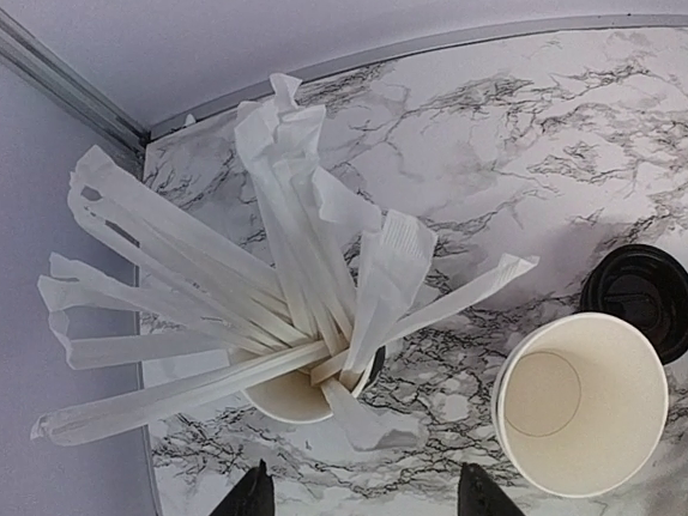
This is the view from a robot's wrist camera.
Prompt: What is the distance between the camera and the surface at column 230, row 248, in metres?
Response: 0.194 m

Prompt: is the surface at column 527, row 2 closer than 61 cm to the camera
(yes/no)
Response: yes

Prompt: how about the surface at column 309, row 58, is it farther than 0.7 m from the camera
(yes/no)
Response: no

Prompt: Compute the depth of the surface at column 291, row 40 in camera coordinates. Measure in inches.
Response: 15.3 in

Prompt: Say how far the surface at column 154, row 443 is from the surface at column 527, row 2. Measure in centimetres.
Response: 60.2 cm

